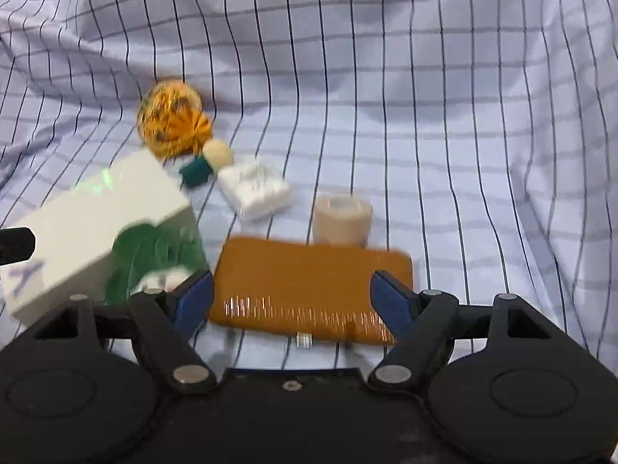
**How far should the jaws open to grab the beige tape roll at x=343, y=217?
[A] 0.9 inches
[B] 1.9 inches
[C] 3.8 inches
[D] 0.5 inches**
[B] 1.9 inches

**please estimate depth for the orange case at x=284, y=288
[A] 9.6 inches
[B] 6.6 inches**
[A] 9.6 inches

